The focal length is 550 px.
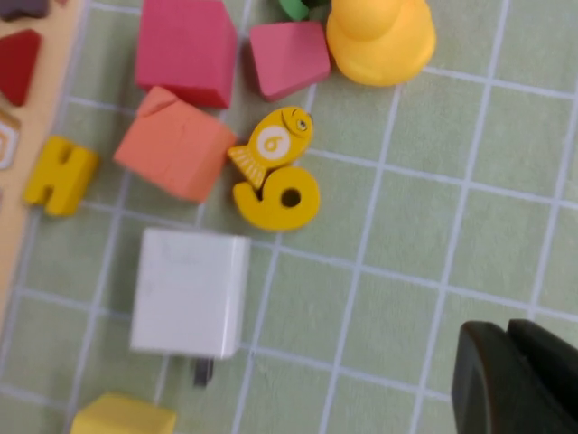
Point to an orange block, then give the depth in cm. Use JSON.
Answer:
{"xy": [175, 145], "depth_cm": 23.3}

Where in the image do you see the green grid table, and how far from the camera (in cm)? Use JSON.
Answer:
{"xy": [433, 227], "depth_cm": 26.0}

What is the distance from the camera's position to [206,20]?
0.800ft

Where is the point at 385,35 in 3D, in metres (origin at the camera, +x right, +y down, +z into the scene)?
(0.040, -0.079, 0.235)

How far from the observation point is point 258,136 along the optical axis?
25.4 cm

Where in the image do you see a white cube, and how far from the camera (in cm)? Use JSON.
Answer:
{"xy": [190, 290], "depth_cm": 24.0}

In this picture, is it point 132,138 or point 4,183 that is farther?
point 4,183

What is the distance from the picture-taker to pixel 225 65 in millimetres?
248

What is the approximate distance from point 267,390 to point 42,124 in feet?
0.562

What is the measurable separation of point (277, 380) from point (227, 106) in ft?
0.438

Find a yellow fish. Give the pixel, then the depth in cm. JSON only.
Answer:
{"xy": [270, 143], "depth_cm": 25.4}

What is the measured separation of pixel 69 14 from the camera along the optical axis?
0.277 m

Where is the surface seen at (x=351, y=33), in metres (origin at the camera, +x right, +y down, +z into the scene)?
(0.026, -0.080, 0.235)

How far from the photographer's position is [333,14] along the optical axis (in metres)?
0.238

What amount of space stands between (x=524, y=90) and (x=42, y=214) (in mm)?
243

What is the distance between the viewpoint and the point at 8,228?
0.281 meters

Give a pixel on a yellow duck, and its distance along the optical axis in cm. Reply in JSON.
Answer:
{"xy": [379, 37], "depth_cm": 23.5}

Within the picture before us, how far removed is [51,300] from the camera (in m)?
0.277

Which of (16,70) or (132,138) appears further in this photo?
(16,70)

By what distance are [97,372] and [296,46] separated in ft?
0.604

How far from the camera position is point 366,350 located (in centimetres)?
26.1
